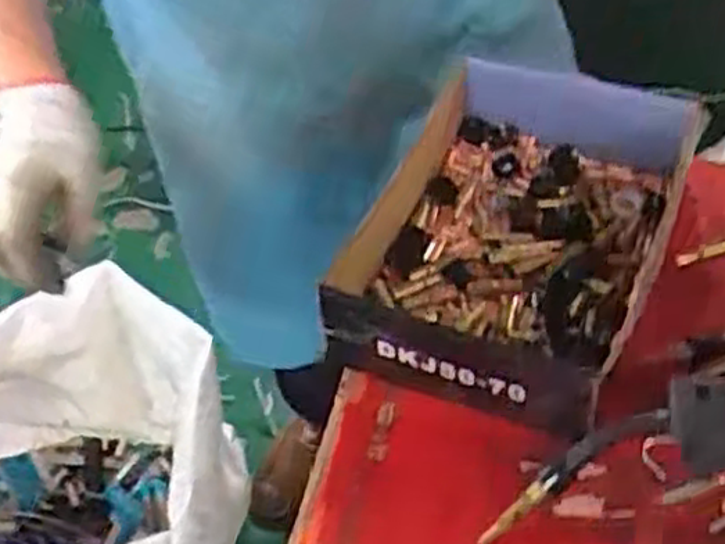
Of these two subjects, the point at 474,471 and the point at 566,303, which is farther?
the point at 566,303

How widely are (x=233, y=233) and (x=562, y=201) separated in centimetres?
36.0

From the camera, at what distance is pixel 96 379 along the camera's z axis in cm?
123.3

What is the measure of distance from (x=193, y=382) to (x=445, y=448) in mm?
691

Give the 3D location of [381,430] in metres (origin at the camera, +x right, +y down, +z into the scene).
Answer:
(0.012, 0.096, 0.589)

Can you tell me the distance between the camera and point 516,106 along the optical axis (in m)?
0.739

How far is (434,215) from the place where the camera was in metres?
0.683

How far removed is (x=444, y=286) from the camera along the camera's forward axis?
639mm

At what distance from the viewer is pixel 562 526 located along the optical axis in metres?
0.540

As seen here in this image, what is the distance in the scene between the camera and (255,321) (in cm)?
99.2

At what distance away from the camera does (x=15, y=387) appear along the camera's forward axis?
1235mm

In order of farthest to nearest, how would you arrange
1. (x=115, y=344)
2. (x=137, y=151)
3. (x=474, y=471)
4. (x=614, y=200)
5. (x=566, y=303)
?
(x=137, y=151)
(x=115, y=344)
(x=614, y=200)
(x=566, y=303)
(x=474, y=471)

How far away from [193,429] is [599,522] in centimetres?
73.8

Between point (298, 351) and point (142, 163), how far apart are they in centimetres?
100.8

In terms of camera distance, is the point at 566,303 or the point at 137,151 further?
the point at 137,151

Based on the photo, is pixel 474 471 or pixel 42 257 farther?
pixel 42 257

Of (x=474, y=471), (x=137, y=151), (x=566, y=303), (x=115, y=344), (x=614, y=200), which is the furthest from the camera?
(x=137, y=151)

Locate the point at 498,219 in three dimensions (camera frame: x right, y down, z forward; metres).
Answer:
(0.096, -0.037, 0.688)

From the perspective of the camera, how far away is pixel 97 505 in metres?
1.329

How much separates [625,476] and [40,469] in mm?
1116

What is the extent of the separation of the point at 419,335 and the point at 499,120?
0.825ft

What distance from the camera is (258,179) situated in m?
0.886

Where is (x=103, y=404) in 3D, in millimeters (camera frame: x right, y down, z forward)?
(-334, 171, 1263)
